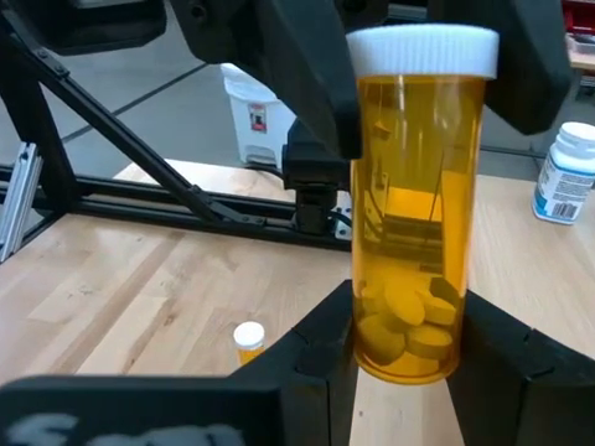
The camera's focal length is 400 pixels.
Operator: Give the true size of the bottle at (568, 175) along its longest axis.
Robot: 8.8cm
